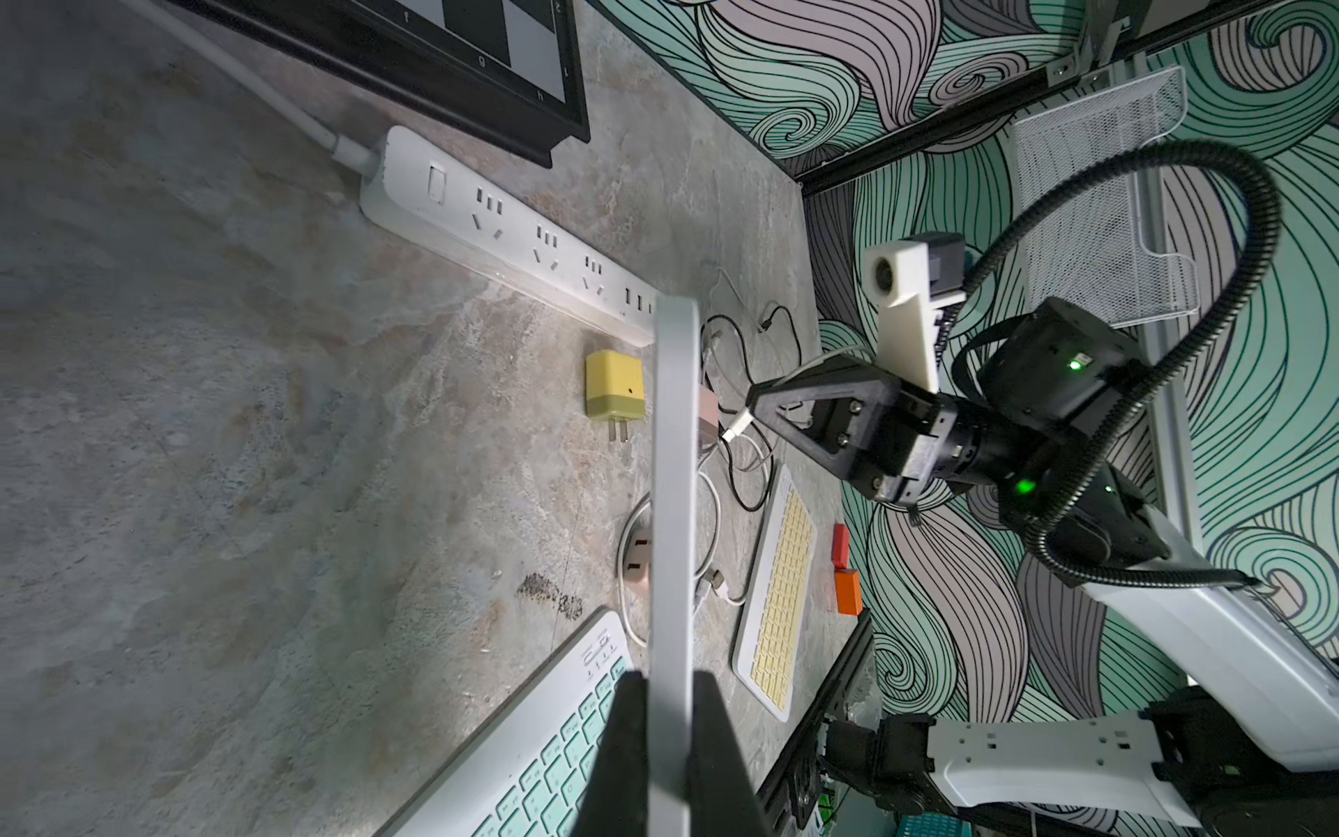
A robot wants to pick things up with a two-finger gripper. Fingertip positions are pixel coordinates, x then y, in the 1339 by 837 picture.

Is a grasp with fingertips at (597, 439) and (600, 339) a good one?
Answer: Yes

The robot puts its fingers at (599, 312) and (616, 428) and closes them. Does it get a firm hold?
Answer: No

